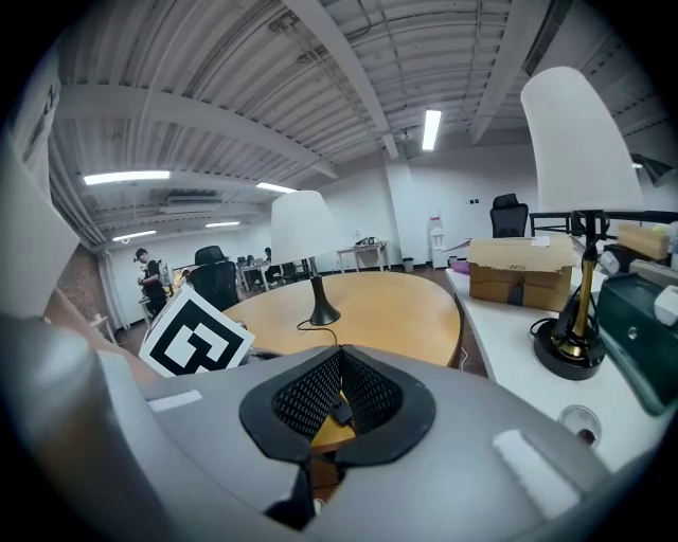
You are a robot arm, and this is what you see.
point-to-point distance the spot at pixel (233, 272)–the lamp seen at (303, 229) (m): 1.56
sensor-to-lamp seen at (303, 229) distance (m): 0.36
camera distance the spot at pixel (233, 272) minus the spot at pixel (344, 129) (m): -1.00
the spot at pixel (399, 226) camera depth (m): 3.63
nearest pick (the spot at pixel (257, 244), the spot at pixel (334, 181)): spot at pixel (334, 181)
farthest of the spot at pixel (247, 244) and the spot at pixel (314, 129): spot at pixel (247, 244)
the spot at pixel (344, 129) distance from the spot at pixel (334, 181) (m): 1.68
